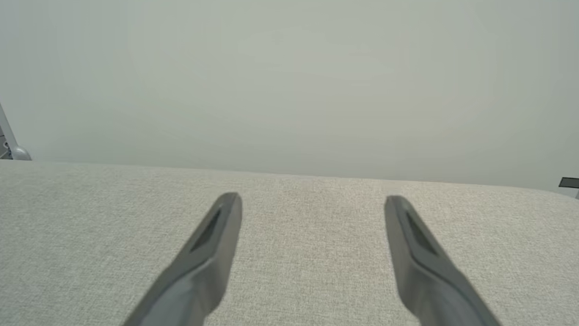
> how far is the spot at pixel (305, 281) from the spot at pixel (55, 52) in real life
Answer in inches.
roughly 27.0in
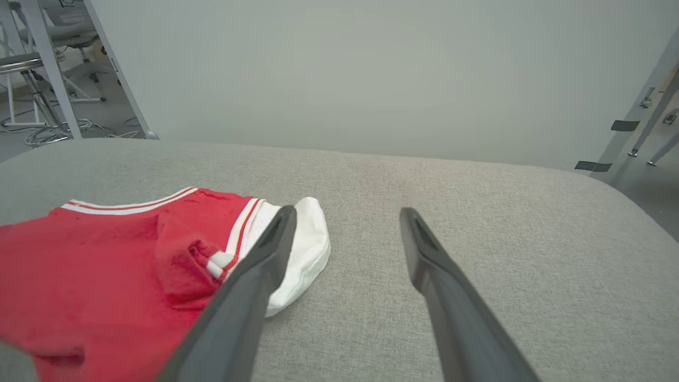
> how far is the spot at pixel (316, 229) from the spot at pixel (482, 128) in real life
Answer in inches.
roughly 18.4in
